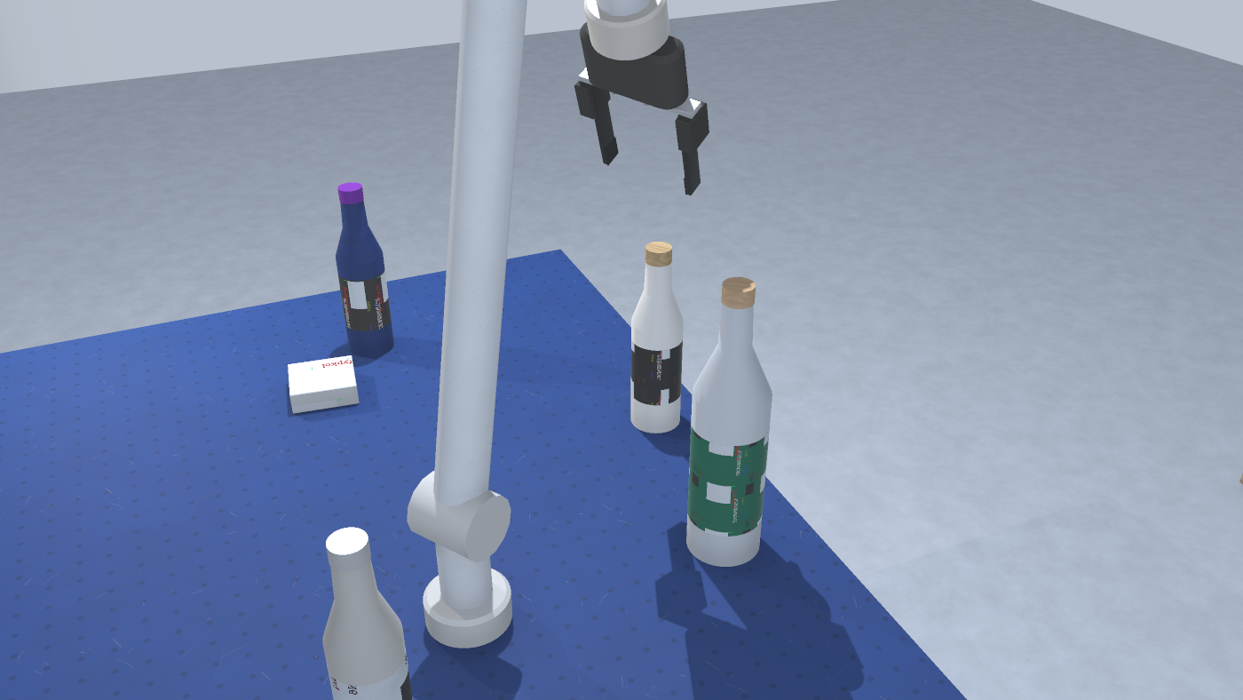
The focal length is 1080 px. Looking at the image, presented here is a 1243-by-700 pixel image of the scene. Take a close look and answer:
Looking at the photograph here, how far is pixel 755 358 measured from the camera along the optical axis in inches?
39.54

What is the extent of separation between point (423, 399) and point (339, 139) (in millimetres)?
3291

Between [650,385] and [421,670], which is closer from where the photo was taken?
[421,670]

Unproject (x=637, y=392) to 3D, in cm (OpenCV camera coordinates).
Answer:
(1.8, 5.0, 127.8)

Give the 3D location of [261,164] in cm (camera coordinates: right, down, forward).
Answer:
(-137.8, -70.9, 414.5)

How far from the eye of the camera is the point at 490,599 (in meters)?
1.006

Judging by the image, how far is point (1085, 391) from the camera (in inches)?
109.46

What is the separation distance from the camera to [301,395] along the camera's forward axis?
1.321 metres

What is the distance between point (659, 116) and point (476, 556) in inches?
152.50

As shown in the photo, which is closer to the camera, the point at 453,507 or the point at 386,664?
the point at 386,664

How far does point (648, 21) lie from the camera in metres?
0.893

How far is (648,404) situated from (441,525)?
39.6 centimetres

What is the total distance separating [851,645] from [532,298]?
2.501 ft

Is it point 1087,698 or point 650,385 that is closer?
point 650,385

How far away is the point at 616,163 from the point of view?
415.3 centimetres

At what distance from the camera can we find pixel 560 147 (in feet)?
14.145

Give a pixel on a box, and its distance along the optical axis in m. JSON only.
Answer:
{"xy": [322, 384], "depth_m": 1.339}

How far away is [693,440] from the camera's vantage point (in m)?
1.045
